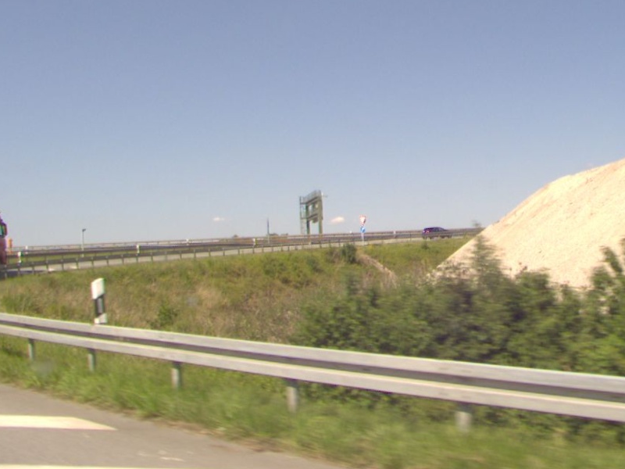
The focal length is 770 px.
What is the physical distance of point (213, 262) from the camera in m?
65.1

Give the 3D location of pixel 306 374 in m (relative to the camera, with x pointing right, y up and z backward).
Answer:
(-0.03, -1.26, -7.23)

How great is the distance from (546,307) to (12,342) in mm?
10444

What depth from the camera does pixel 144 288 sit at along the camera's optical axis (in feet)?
164

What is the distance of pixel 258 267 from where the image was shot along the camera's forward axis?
69.2 metres

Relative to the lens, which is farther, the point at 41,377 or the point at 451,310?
the point at 41,377

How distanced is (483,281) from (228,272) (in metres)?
57.1

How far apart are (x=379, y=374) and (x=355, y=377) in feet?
0.73

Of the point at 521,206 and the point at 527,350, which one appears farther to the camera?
the point at 521,206

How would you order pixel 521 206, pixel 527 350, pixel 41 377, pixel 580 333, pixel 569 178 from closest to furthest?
1. pixel 527 350
2. pixel 580 333
3. pixel 41 377
4. pixel 569 178
5. pixel 521 206

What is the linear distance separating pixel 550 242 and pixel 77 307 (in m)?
21.9

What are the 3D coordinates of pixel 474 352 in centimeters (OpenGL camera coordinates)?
(187, -130, -860)

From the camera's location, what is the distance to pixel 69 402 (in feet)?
29.3

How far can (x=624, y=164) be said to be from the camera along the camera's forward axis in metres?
39.3

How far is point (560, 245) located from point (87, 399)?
100 feet

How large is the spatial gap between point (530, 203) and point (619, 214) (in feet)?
35.3

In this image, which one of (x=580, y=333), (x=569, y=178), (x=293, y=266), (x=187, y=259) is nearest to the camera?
(x=580, y=333)

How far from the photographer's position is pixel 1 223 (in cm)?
5060

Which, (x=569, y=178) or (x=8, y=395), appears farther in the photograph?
(x=569, y=178)

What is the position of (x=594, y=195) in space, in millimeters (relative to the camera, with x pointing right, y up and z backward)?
(14823, 1997, -38623)

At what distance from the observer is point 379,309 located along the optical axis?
10.6 meters

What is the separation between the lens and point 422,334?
9.26m

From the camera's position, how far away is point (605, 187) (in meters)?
38.5
